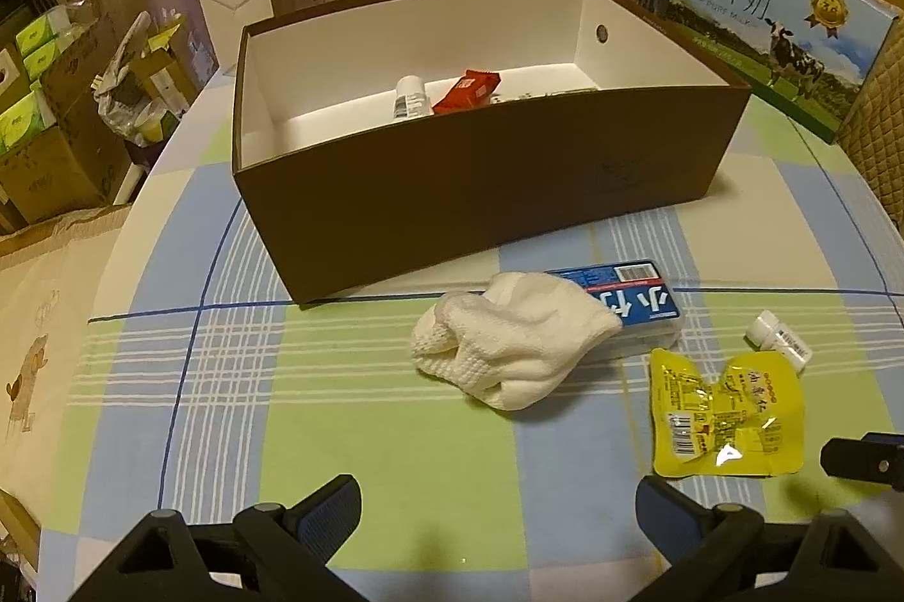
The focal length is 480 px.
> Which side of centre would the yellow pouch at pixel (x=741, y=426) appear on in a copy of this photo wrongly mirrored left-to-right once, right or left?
left
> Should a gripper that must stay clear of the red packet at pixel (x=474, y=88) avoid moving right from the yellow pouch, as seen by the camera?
no
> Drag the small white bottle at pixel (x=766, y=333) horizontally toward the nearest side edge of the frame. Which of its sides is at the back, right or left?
left
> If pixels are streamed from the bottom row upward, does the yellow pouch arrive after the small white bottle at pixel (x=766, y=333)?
no
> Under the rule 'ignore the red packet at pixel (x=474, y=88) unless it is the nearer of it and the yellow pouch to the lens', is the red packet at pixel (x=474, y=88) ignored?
yes
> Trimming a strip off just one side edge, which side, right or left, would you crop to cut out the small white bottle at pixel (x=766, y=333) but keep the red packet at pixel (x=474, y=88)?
right
